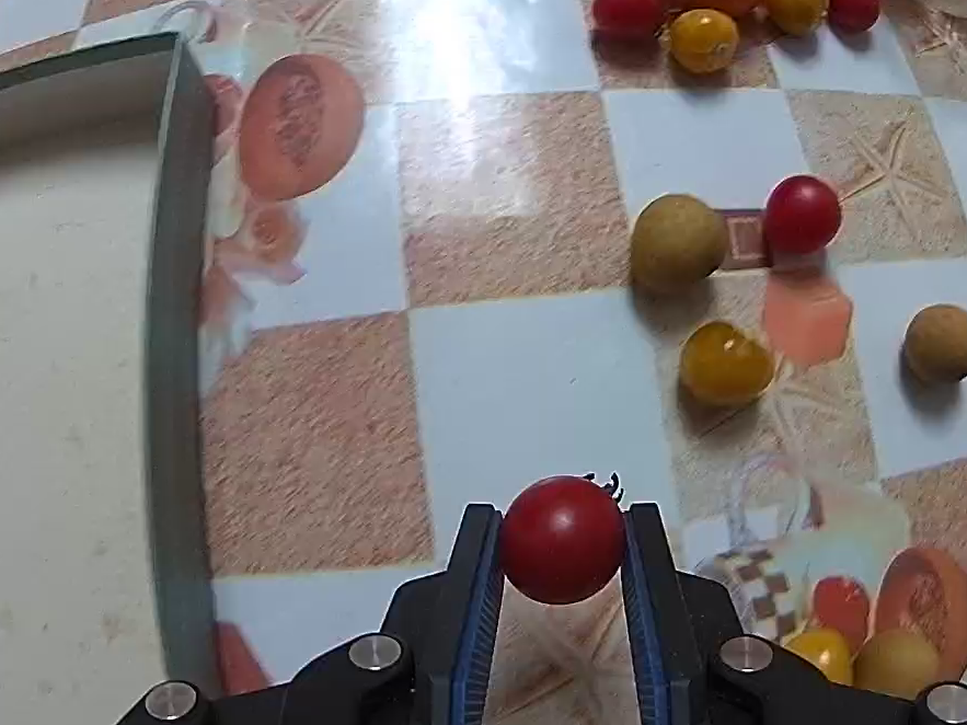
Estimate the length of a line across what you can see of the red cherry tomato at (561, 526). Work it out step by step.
Real size ≈ 2.3 cm
Endpoints: (561, 476), (561, 603)
Size in the image = 603 - 476 = 127 px
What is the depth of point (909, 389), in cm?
19.0
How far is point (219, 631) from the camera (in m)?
0.152
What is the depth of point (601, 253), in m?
0.189
